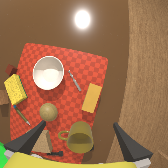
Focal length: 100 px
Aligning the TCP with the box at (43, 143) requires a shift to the left.
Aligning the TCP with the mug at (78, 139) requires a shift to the left.
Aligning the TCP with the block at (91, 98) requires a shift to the right.
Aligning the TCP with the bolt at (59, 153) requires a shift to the left.
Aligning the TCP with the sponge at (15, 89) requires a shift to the left.
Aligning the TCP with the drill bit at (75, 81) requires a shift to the left.
